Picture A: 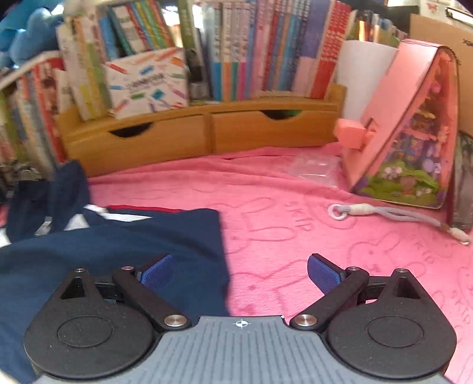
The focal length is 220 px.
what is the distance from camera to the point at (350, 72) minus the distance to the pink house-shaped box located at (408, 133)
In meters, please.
0.093
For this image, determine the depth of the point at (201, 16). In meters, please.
0.245
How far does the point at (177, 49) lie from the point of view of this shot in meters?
0.238
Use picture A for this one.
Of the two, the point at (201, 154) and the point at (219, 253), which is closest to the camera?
point at (219, 253)
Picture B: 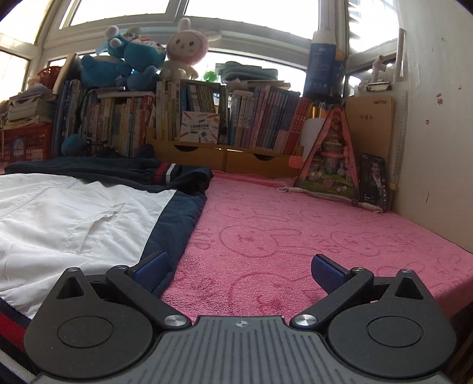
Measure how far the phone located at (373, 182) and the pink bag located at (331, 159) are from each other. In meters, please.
0.125
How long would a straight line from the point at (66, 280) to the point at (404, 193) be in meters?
0.623
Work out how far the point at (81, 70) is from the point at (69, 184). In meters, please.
0.544
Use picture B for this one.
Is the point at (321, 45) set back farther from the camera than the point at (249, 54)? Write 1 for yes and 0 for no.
0
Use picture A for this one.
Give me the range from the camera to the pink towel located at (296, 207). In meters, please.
0.261
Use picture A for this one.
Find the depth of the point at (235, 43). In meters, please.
0.267
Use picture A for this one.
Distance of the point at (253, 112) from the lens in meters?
0.319
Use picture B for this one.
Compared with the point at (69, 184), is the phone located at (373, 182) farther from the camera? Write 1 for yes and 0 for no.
1
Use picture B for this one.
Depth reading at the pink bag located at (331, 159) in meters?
0.524
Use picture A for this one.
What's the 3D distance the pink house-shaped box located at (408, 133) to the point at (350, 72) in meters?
0.170
